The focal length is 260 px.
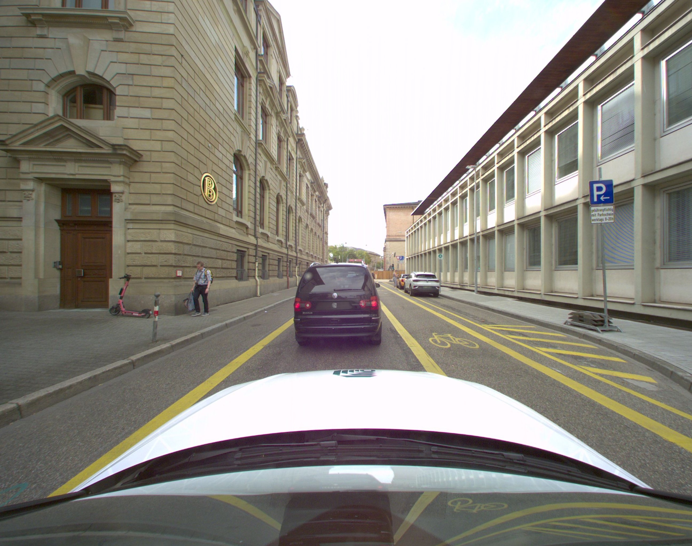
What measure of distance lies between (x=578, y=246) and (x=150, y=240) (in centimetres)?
1496

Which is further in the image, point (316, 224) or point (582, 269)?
point (316, 224)

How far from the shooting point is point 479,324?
25.4 ft

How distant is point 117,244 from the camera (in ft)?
26.5

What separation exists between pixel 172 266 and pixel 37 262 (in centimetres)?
393

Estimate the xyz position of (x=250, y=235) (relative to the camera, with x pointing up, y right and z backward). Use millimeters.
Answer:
(2036, -5699, -14734)

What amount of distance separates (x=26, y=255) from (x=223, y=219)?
232 inches

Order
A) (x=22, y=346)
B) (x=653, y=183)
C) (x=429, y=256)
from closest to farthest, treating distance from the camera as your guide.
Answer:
(x=22, y=346)
(x=653, y=183)
(x=429, y=256)

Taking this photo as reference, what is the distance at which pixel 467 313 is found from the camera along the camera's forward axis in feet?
32.2

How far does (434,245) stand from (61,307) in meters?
28.2

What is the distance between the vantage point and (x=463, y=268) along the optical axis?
21197 mm

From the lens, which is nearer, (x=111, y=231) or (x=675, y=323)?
(x=675, y=323)

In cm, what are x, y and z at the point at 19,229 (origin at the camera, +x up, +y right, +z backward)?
(129, -1024, -799)

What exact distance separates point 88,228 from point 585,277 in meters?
17.5

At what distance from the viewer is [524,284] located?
13.4 meters

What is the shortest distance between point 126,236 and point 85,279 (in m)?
2.27

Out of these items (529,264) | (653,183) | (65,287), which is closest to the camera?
(653,183)

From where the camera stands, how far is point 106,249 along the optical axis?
8656 mm

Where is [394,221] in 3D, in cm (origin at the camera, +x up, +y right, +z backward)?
(1237, 1100, -6443)

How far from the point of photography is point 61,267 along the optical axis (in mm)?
8493

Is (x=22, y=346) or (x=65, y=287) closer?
(x=22, y=346)

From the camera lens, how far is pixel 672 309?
6.84m

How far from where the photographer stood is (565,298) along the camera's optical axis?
1038 cm
